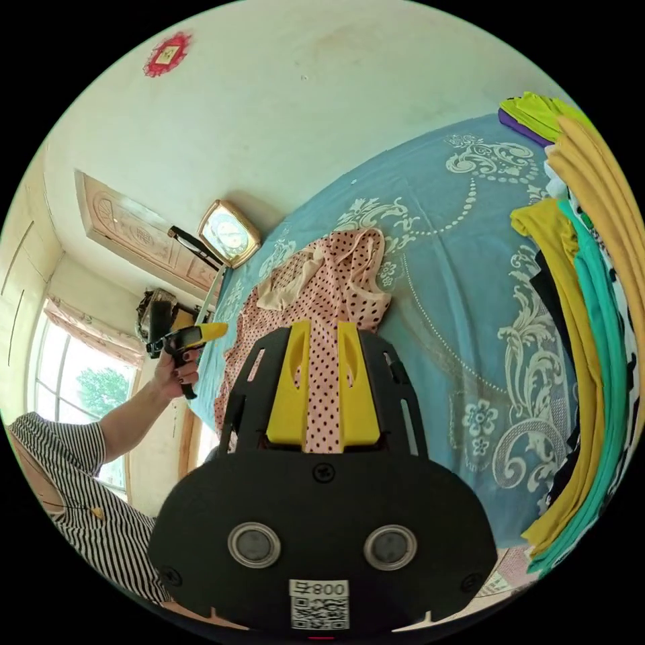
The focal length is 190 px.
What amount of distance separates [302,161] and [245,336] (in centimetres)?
60.8

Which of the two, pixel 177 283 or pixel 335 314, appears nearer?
pixel 335 314

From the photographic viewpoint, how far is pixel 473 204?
7.35 inches

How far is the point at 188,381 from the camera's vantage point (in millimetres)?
264

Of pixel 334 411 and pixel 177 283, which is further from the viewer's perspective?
pixel 177 283

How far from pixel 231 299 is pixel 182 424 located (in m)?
2.306

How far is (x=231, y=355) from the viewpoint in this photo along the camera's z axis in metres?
0.490

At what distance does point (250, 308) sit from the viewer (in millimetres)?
505

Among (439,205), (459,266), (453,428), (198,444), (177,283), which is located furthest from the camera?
(198,444)

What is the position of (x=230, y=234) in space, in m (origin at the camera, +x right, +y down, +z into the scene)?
(-0.451, -0.443, 0.767)

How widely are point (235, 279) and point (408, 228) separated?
82.8 cm

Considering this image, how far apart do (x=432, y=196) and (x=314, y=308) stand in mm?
290

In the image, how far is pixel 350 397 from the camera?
0.238 ft

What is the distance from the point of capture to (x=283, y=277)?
477 millimetres

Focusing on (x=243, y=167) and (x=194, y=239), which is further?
(x=194, y=239)

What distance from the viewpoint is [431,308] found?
0.626ft

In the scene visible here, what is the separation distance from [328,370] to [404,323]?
0.388 feet

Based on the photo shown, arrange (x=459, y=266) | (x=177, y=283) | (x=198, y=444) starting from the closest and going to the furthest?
1. (x=459, y=266)
2. (x=177, y=283)
3. (x=198, y=444)

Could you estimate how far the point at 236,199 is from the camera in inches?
25.38

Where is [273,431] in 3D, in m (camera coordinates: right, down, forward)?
(-0.019, 0.037, 0.060)

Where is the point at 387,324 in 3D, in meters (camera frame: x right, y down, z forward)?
(0.077, -0.004, 0.223)

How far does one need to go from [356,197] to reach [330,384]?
0.434 meters

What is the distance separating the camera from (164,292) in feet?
4.776
